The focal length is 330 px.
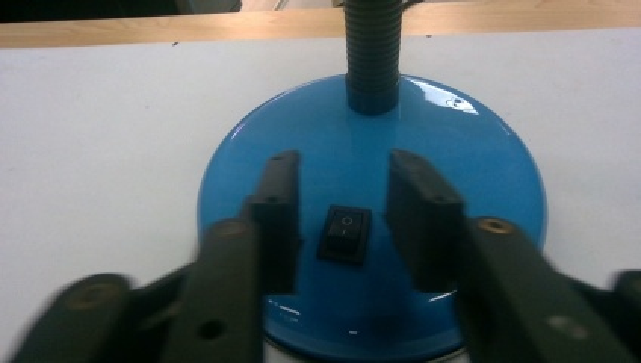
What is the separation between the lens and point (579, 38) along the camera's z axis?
214mm

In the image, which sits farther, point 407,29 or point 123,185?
point 407,29

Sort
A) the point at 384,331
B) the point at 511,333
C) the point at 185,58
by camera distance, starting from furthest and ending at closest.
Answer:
the point at 185,58 → the point at 384,331 → the point at 511,333

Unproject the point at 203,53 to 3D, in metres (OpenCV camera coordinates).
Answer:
(-0.092, -0.100, 0.257)

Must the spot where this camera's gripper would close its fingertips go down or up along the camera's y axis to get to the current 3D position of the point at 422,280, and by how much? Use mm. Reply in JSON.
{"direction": "down", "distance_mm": 17}

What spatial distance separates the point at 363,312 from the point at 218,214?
62 millimetres

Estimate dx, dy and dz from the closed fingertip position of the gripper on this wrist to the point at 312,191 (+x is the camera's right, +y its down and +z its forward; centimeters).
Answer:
(-1.2, -0.3, 1.4)

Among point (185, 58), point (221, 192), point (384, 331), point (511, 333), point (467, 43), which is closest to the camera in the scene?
point (511, 333)

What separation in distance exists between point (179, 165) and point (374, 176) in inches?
4.39

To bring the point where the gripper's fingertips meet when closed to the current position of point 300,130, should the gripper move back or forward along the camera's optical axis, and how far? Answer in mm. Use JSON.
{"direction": "forward", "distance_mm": 36}

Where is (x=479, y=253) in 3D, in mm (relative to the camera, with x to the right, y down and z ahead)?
(30, 14, 62)

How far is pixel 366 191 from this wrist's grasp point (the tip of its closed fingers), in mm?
15

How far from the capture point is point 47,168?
190mm

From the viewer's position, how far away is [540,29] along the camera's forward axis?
9.89 inches

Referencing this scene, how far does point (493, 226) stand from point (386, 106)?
0.09m

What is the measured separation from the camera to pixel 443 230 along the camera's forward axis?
0.07 metres

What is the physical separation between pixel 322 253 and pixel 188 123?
139 millimetres

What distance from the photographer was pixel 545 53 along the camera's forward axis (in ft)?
0.68

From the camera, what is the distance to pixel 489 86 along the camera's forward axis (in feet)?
0.63

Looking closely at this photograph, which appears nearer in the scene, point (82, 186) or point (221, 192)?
point (221, 192)

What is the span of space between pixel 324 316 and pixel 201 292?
0.184 feet

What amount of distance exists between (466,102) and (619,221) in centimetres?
7.7

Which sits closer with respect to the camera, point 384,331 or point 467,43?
point 384,331

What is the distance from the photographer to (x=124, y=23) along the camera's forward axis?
1.134 feet

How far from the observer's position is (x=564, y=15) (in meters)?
0.26

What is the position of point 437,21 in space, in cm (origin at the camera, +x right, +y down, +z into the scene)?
(10.0, -13.6, 27.9)

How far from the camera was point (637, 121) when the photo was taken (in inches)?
6.45
